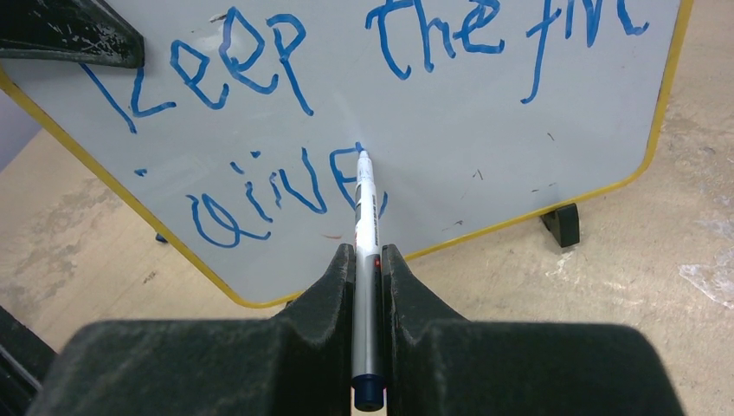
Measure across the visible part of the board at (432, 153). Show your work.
Actual size: about 32.3 cm
Opposite edges: (74, 153), (652, 153)
Size in pixels = 652 - 74 = 578 px
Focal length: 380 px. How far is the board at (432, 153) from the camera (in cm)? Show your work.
Distance from the camera = focal length * actual size / size in pixels = 380 * 32.3 / 578 = 21.2 cm
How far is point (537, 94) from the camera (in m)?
0.20
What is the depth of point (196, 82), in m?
0.17
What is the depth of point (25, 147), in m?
0.51
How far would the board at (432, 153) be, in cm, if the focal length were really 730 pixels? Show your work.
Distance from the camera = focal length * actual size / size in pixels = 730 * 32.3 / 578 = 40.8 cm
